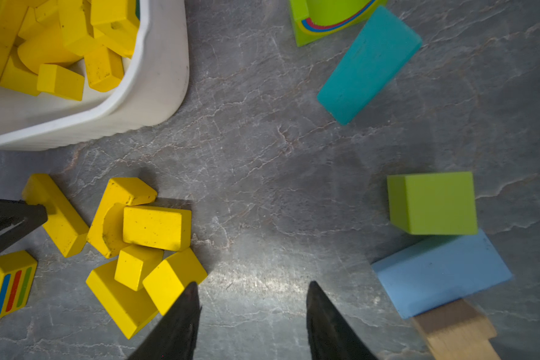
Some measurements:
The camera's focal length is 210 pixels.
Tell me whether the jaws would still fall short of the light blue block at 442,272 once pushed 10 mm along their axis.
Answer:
Yes.
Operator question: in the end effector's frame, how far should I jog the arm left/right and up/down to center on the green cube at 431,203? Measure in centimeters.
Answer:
Right: 9.5 cm, then up: 2.8 cm.
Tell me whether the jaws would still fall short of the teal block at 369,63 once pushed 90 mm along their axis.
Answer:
No.
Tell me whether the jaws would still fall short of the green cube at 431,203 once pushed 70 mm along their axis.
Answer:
No.
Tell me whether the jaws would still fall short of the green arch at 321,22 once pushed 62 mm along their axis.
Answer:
Yes.
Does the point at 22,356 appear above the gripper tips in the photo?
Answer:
No.
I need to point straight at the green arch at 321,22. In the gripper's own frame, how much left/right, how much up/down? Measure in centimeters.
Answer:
Right: 4.6 cm, then up: 11.4 cm.
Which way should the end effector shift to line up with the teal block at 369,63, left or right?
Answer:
Right.
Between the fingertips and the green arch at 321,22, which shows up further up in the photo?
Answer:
The green arch at 321,22.
